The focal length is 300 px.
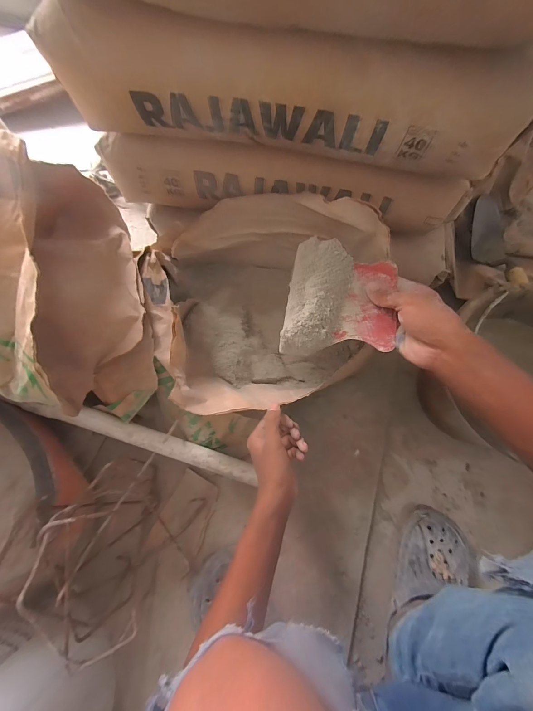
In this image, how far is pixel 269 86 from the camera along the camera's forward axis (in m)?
0.344

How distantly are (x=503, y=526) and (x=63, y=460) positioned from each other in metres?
0.770

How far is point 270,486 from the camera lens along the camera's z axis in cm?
39.0

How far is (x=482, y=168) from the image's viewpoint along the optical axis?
0.422m

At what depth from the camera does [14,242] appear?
12.32 inches

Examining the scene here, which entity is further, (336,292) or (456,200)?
(456,200)

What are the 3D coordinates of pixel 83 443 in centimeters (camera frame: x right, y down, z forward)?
(-32.7, 15.7, 54.4)

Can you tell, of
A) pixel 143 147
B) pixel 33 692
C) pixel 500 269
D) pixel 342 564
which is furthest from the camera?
pixel 500 269

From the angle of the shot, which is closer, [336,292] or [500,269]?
[336,292]

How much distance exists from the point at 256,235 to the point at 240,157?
0.411 feet

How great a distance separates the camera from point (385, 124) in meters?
0.365

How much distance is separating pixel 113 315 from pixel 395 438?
547 mm

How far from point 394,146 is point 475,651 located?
51.7cm

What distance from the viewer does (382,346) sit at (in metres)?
0.360

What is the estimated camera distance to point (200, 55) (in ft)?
1.078

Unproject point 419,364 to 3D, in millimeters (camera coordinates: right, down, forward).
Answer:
(171, 10, 340)

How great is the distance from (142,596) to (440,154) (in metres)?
0.777

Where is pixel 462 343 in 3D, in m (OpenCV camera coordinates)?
(0.199, -0.012, 0.307)

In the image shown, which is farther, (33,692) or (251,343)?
(251,343)

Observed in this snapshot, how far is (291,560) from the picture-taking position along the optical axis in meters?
0.519

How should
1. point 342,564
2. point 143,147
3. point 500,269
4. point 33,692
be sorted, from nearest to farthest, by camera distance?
point 33,692, point 143,147, point 342,564, point 500,269

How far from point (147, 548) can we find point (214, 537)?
109 mm

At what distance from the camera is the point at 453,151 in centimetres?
38.1
